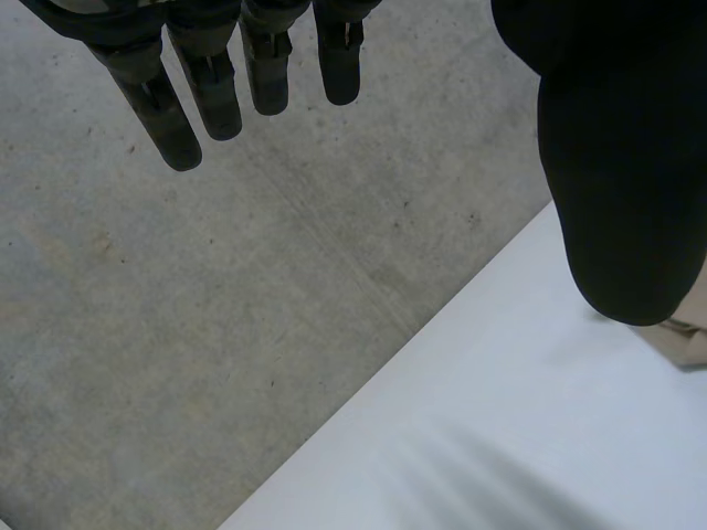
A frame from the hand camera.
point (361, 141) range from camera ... 69.6 centimeters
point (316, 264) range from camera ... 67.1 centimeters
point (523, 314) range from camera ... 48.8 centimeters
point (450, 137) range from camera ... 73.2 centimeters
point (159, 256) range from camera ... 61.8 centimeters
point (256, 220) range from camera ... 65.2 centimeters
